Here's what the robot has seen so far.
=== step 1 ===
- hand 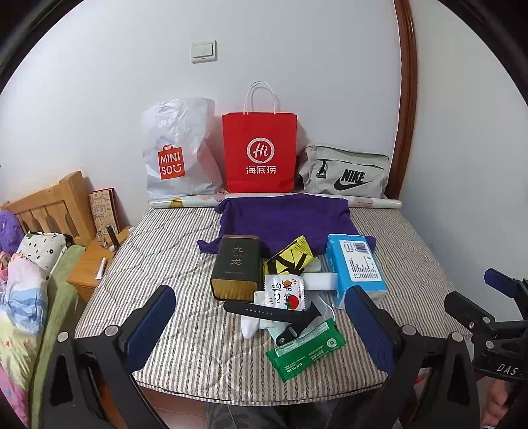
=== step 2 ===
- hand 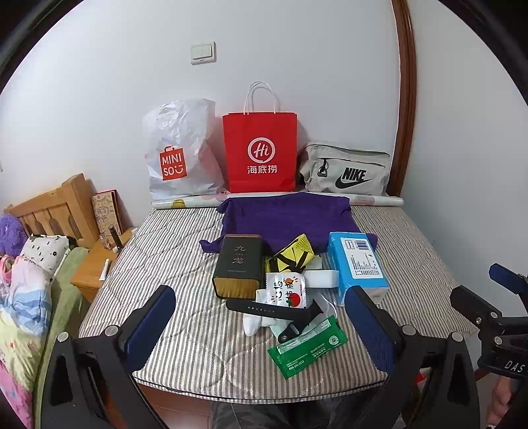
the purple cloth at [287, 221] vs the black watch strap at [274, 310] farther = The purple cloth
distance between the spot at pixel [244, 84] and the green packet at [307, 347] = 0.754 meters
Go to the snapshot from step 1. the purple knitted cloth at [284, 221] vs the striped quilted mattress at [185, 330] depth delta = 0.257 meters
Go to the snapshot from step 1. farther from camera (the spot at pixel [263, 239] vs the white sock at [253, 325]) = The spot at pixel [263, 239]
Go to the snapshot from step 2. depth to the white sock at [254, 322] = 0.288 meters
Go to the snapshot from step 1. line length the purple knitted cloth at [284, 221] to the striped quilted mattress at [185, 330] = 0.374 meters
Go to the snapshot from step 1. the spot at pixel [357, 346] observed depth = 0.272 meters
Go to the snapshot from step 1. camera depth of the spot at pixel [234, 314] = 0.329 meters
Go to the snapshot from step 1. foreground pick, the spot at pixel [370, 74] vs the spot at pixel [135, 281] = The spot at pixel [135, 281]
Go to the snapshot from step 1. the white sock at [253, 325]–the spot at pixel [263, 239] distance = 0.242 meters
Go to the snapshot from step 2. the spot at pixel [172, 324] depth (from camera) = 0.305 meters
